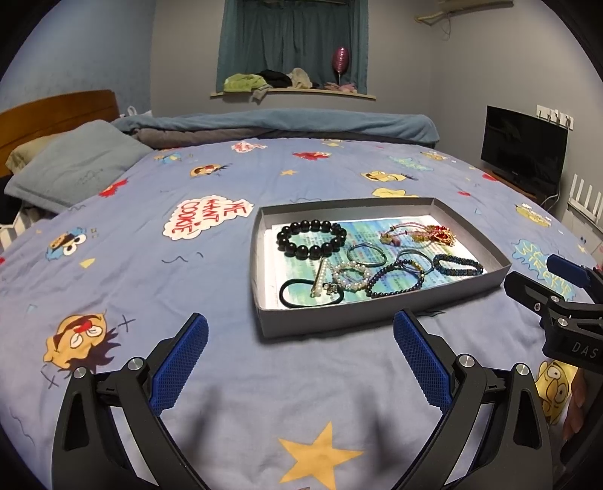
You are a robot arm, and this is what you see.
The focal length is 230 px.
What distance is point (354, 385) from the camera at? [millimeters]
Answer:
144
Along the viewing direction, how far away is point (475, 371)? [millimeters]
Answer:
55
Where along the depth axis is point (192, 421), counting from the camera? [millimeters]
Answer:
113
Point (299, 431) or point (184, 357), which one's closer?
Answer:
point (184, 357)
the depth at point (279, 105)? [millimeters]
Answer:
1922
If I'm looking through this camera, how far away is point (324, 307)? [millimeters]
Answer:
168
